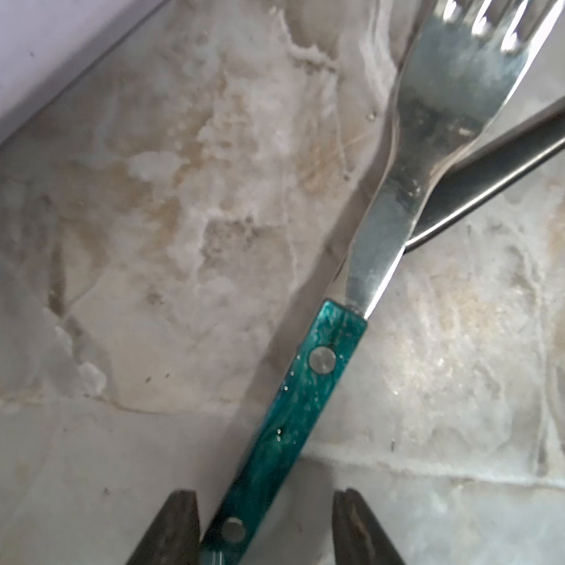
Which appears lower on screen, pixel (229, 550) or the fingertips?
pixel (229, 550)
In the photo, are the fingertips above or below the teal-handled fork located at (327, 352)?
below
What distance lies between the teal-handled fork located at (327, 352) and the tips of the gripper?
3.9 cm
